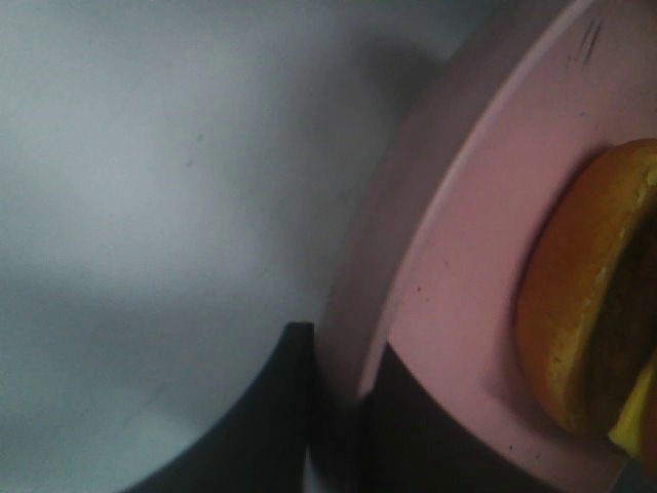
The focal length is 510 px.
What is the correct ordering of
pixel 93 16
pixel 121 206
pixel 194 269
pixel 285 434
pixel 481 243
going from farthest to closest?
pixel 194 269 → pixel 121 206 → pixel 93 16 → pixel 481 243 → pixel 285 434

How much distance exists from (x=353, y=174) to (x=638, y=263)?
12.8 centimetres

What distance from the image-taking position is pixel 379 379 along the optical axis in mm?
89

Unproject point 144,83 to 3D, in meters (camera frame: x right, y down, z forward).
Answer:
(-0.062, -0.048, 0.174)

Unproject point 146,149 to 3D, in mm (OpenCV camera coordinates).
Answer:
(-64, -27, 181)

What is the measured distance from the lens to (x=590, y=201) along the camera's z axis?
14.8 centimetres

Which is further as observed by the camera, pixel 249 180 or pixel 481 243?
pixel 249 180

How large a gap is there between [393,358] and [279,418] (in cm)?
2.8

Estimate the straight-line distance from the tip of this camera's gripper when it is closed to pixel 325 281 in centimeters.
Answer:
13.0

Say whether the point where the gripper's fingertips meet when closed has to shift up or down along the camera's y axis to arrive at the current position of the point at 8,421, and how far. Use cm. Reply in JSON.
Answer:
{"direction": "down", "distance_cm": 3.8}

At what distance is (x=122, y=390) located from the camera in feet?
0.68

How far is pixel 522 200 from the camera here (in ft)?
0.47

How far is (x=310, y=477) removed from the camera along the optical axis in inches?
3.80

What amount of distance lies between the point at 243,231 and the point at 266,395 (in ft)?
0.45

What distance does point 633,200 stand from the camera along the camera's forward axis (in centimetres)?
14.1

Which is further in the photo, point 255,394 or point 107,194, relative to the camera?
point 107,194

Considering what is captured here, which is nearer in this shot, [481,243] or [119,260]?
[481,243]

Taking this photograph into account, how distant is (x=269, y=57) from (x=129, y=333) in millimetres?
120

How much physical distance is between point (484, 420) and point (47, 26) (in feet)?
0.57

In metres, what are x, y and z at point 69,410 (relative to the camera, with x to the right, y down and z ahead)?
(-0.098, 0.070, 0.197)

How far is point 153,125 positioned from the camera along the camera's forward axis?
0.18m

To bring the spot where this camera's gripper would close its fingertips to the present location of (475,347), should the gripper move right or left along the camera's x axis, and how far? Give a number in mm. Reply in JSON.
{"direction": "right", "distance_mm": 42}

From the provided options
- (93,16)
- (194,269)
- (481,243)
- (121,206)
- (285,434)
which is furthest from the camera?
(194,269)

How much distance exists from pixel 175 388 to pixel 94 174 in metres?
0.10

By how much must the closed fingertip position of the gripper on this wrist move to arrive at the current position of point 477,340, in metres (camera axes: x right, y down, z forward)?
(0.042, 0.001, 0.026)

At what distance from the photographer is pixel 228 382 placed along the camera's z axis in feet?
0.78

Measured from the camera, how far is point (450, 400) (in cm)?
14.3
